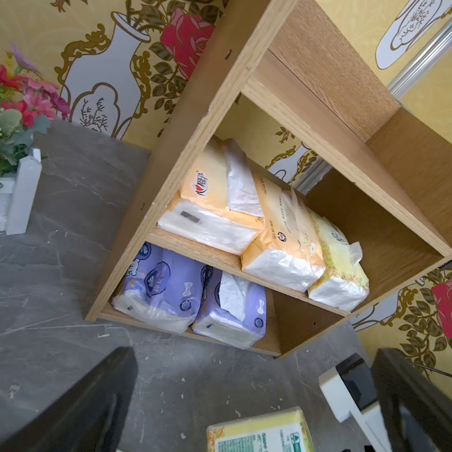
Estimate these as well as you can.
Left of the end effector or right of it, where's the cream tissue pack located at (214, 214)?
Left.

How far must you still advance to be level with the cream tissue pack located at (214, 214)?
About 5.8 inches.

